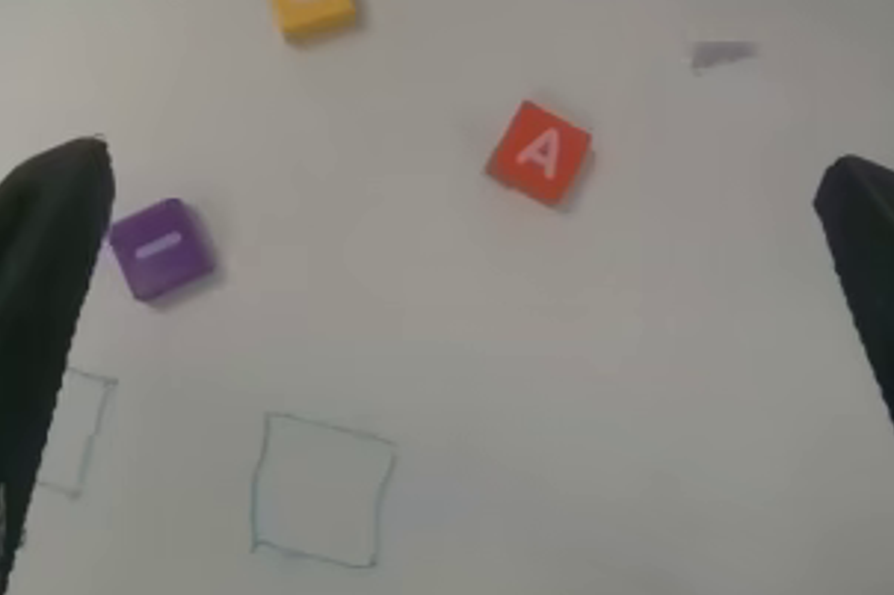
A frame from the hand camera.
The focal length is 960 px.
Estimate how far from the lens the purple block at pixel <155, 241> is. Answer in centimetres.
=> 35.4
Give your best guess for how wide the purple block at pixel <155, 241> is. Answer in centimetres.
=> 3.0
